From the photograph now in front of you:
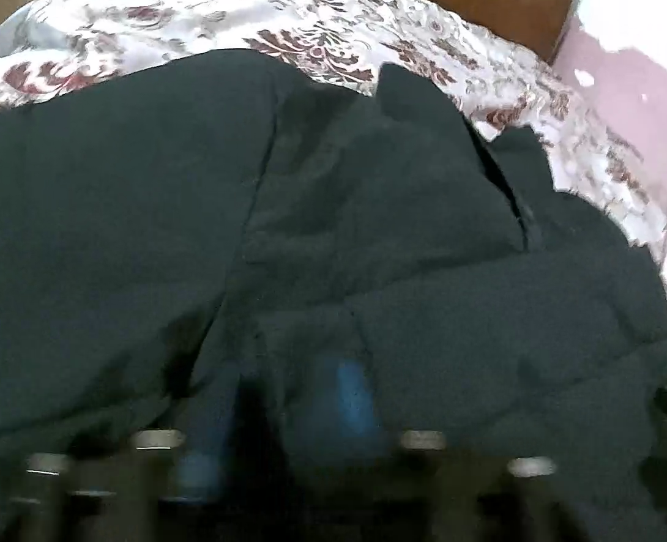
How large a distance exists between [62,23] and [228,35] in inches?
7.44

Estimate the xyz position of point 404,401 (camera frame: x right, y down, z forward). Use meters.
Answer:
(0.031, 0.054, 0.147)

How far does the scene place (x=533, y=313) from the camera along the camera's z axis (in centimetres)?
19.8

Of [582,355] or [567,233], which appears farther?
[567,233]

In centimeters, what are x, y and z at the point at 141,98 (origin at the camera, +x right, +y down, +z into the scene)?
(-10.5, -9.9, 17.4)

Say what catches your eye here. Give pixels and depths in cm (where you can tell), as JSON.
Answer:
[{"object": "floral satin bedspread", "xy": [175, 13], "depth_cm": 30.8}, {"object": "large dark puffy jacket", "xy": [102, 257]}]

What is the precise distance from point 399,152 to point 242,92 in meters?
0.10

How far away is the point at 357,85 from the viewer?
385mm

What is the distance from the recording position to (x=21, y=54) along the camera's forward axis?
7.90 inches

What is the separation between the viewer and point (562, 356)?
7.41 inches

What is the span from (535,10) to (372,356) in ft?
5.04

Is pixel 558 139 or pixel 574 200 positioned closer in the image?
pixel 574 200

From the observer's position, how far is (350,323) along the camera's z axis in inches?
6.00

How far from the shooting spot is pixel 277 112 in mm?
195

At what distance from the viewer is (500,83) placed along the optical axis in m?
0.72

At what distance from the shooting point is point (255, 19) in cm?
38.4

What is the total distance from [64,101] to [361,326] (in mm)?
212
